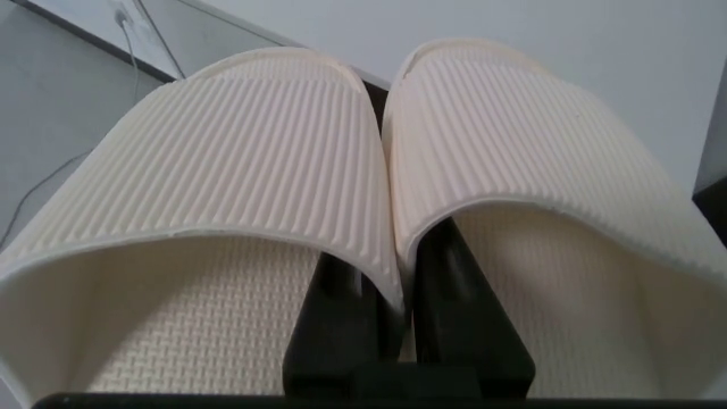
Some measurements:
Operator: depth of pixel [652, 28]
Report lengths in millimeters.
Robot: That's 369 millimeters.
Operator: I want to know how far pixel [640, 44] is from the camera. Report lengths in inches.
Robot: Approximately 15.0 inches.
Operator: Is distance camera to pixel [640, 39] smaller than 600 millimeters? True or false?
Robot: True.
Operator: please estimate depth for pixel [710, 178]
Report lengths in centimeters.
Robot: About 32.4 centimeters.
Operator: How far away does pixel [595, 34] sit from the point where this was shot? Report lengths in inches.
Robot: Somewhere near 15.3 inches.
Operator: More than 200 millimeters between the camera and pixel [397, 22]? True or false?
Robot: True.
